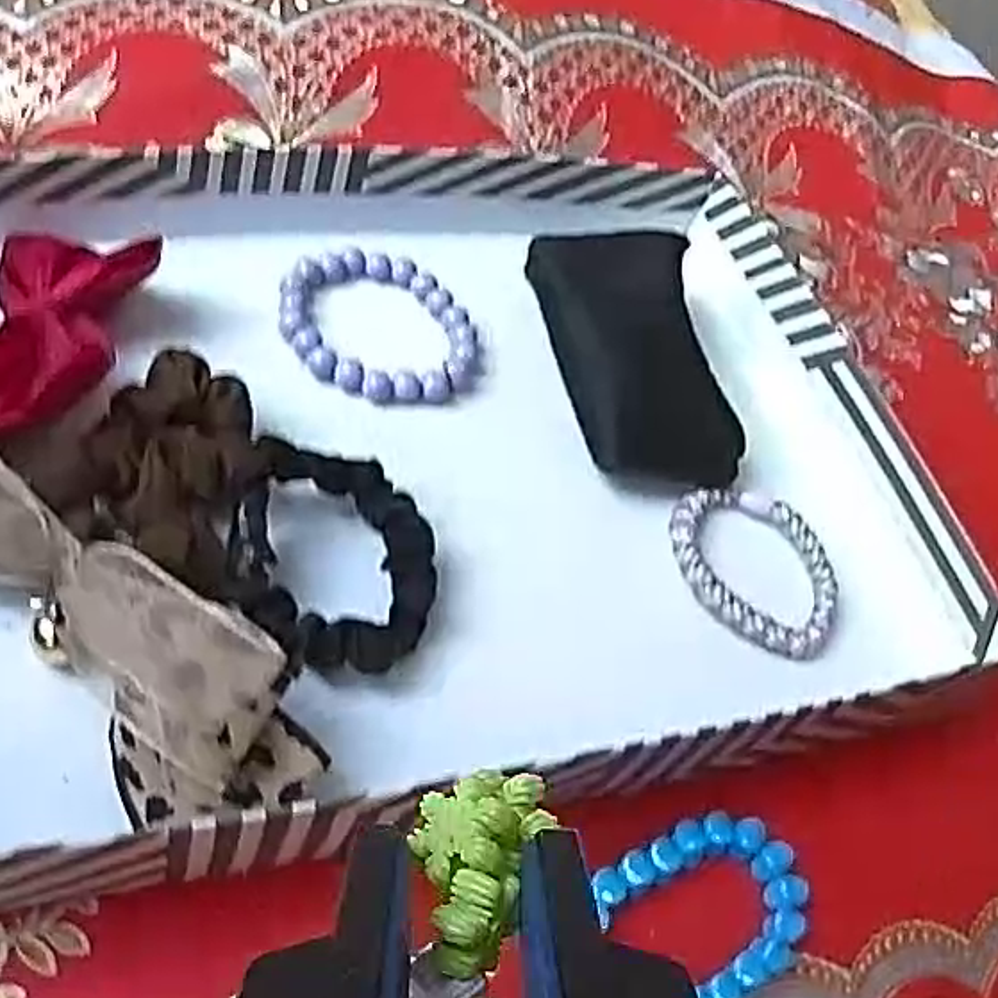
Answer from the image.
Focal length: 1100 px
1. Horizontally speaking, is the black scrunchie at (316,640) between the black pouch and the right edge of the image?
no
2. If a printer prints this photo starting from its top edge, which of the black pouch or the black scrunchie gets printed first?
the black pouch
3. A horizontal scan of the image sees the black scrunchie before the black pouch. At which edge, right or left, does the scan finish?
right
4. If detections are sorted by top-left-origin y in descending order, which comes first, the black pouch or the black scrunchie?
the black scrunchie
